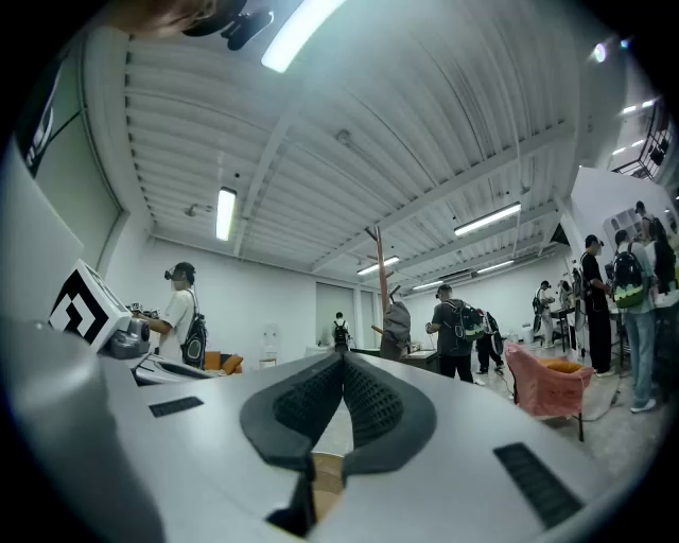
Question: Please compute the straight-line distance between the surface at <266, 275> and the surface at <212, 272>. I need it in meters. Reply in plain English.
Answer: The straight-line distance between the surface at <266, 275> and the surface at <212, 272> is 1.35 m.

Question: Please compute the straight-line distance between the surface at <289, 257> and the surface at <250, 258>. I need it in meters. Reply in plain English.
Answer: The straight-line distance between the surface at <289, 257> and the surface at <250, 258> is 1.00 m.

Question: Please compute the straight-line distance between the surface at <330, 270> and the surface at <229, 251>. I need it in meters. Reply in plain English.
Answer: The straight-line distance between the surface at <330, 270> and the surface at <229, 251> is 2.95 m.

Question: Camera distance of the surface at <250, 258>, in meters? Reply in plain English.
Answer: The distance from the camera to the surface at <250, 258> is 3.70 m.

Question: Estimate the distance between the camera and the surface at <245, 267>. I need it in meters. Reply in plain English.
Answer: The distance between the lens and the surface at <245, 267> is 3.74 m.

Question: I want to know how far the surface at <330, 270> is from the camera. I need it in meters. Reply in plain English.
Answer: In this image, the depth of the surface at <330, 270> is roughly 5.17 m.

